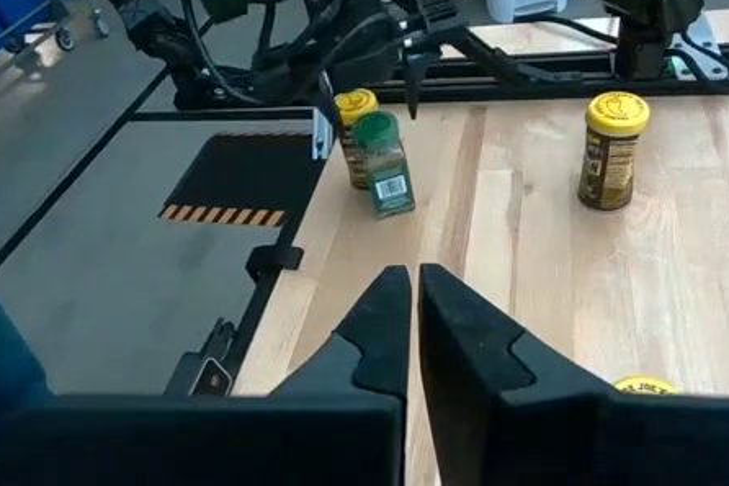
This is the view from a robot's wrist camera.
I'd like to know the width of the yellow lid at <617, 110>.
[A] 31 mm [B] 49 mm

[B]

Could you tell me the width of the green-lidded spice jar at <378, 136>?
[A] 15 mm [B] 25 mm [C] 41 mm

[C]

